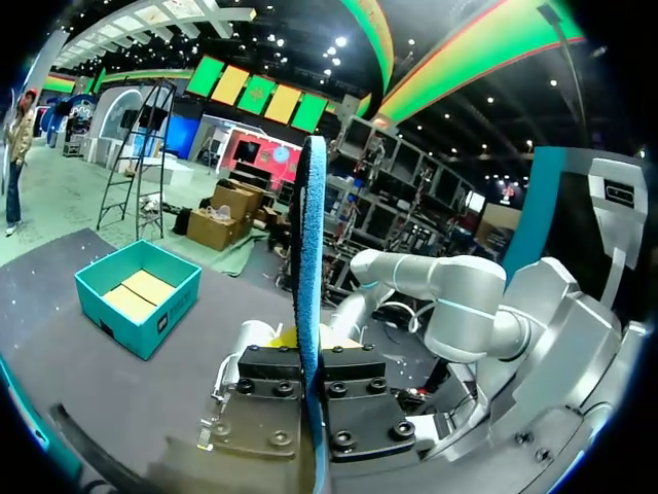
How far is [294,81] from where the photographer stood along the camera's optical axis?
5.746 m

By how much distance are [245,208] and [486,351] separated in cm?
313.0

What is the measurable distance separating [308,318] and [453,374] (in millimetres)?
1269

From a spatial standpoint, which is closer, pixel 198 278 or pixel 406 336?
pixel 198 278

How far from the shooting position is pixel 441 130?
17.835 ft

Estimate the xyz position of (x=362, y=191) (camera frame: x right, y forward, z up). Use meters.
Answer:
(0.438, 2.240, 0.575)

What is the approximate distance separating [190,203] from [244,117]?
412.8cm

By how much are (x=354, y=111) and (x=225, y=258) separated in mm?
6032

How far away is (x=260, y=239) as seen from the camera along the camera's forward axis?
3.808 metres

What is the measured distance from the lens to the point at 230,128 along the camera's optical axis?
5925mm

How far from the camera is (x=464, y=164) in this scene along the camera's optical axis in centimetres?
569.4

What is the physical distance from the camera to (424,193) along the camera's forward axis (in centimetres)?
221.3

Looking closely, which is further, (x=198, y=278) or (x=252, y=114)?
(x=252, y=114)

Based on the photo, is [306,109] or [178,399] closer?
[178,399]

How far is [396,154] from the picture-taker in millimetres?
2115

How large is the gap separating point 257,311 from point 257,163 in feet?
20.960

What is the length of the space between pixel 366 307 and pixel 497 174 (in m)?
7.757

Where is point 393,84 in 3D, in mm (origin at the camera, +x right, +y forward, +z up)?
(1884, 4312, 4208)

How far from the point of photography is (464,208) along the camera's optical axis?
2.234 meters

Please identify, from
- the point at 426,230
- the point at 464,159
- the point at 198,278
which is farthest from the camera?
the point at 464,159

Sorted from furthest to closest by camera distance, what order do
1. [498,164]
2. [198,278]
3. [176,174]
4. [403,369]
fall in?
1. [498,164]
2. [176,174]
3. [403,369]
4. [198,278]

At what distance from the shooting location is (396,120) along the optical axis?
542.0 centimetres

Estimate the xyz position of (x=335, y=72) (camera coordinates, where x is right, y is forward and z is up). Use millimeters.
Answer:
(430, 4933, 5133)
